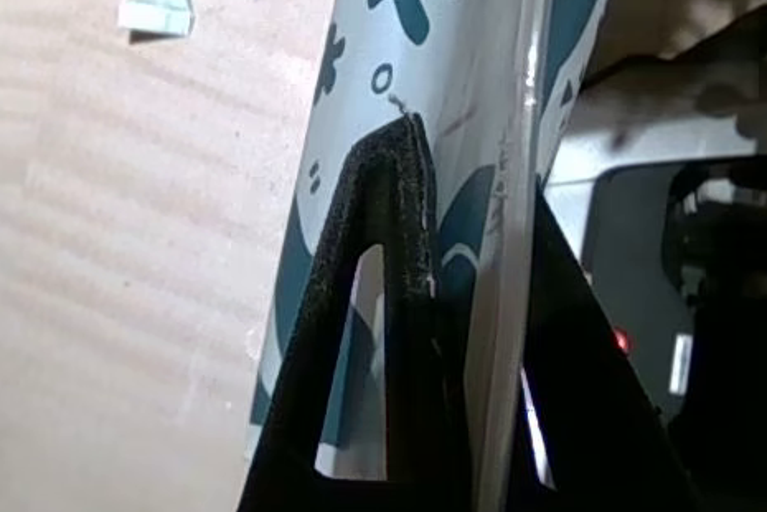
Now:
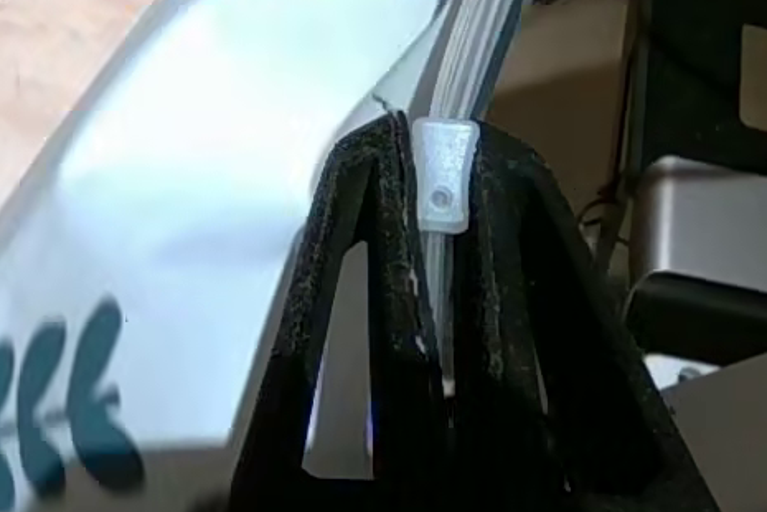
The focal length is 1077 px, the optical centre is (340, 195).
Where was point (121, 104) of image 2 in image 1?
out of view
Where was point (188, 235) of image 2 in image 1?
out of view
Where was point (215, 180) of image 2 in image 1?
out of view
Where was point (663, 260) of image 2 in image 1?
out of view
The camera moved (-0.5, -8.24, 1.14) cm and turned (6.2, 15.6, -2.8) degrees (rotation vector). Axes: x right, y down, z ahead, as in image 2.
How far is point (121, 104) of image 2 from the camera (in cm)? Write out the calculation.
Match in image 1: out of view, so can't triangulate
Depth ~ 14.8 cm
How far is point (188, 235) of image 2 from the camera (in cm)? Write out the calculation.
Match in image 1: out of view, so can't triangulate
Depth ~ 13.8 cm
